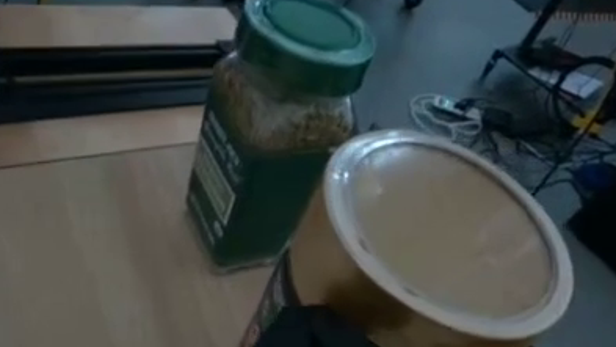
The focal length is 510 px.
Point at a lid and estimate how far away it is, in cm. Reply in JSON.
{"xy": [304, 40], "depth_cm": 15.8}
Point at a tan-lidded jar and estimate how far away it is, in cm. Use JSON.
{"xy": [430, 252], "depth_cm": 11.6}
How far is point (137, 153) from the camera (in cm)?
26.1
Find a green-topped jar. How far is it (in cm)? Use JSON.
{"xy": [287, 79], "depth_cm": 15.7}
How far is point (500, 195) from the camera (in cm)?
12.4
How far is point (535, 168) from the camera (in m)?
2.03
